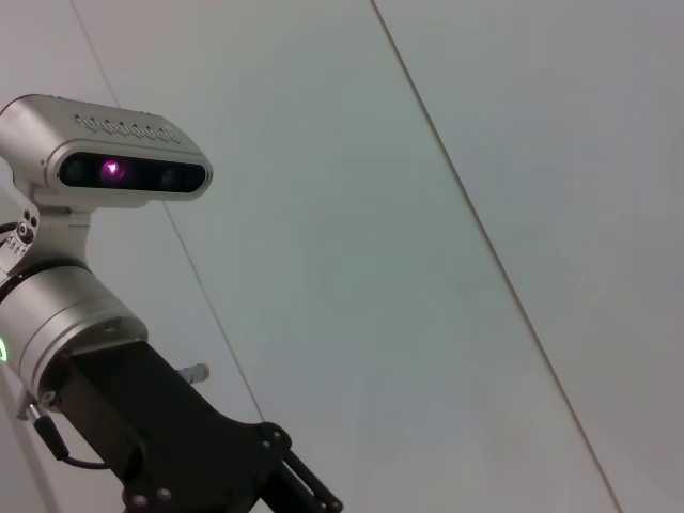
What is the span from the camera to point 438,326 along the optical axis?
56.8cm

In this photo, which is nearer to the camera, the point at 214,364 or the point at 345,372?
the point at 345,372

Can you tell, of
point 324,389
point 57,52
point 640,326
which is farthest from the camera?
point 57,52

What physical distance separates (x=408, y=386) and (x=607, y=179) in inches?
10.65

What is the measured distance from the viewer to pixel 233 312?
758 millimetres

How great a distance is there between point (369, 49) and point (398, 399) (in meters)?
0.322

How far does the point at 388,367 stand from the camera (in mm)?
620

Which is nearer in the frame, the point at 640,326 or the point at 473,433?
the point at 640,326

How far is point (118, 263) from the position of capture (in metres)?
0.899

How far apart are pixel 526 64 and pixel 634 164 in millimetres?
101

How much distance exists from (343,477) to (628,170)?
0.450m

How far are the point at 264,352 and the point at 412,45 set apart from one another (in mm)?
387

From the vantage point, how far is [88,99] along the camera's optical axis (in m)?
0.831

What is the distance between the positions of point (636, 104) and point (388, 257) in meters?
0.242

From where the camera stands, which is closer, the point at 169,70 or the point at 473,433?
the point at 473,433

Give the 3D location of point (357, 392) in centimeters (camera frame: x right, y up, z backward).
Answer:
(0.9, -13.7, -65.9)

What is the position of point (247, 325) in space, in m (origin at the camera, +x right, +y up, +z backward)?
(-0.117, -0.077, -0.748)

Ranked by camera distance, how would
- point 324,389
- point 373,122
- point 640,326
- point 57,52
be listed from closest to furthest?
point 640,326
point 373,122
point 324,389
point 57,52

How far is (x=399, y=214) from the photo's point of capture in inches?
22.12

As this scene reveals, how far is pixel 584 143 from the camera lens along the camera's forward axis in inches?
17.50

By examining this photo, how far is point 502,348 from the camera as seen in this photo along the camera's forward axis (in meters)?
0.531

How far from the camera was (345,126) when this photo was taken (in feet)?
1.882

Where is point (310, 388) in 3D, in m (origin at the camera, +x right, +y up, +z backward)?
(-0.042, -0.142, -0.706)
